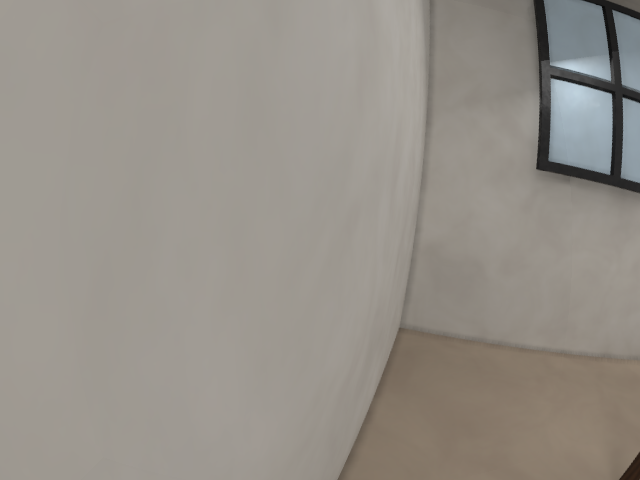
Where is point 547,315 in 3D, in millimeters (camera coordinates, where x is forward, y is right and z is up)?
(1772, 1553, -515)

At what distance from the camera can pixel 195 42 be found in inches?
5.61

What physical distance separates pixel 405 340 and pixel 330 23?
6.555 ft

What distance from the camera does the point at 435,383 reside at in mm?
1527

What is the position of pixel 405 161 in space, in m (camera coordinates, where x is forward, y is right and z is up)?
(1.050, 0.292, 0.268)

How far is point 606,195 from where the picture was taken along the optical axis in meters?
1.498

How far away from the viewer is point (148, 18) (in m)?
0.110

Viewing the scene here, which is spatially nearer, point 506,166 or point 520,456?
point 520,456

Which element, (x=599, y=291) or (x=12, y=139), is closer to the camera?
(x=12, y=139)

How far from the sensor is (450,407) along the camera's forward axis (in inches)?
52.16

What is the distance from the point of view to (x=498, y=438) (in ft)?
3.541

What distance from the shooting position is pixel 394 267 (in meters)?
1.181

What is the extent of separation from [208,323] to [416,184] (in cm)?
159.3

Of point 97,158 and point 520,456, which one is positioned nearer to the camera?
point 97,158

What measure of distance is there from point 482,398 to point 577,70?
1.996m

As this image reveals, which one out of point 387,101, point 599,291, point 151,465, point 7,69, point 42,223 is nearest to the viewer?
point 7,69

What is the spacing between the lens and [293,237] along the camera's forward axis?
30.5 cm

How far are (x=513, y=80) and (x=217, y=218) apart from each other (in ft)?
7.135

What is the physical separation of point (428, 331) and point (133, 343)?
2228 mm

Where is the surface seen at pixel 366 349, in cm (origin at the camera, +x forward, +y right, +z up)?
(87.4, 13.2, -31.2)

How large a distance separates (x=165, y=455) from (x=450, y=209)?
202.7cm

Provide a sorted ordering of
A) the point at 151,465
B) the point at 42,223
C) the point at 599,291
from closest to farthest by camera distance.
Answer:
the point at 42,223
the point at 151,465
the point at 599,291

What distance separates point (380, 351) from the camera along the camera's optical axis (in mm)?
1263
